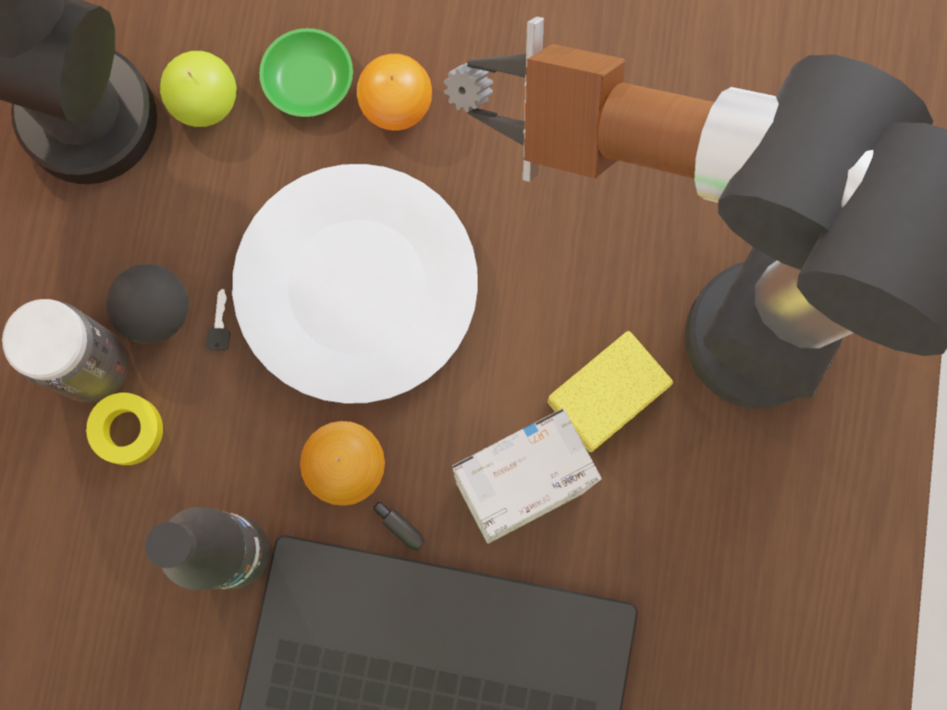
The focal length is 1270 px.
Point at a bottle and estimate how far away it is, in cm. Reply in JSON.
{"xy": [209, 549], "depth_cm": 88.5}
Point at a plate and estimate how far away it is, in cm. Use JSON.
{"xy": [354, 283], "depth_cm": 109.4}
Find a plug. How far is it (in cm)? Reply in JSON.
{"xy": [399, 527], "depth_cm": 104.7}
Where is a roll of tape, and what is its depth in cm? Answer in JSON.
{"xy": [106, 417], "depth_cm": 106.0}
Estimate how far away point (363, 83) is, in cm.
107.7
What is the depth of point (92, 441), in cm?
105.6
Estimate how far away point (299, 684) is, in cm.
102.8
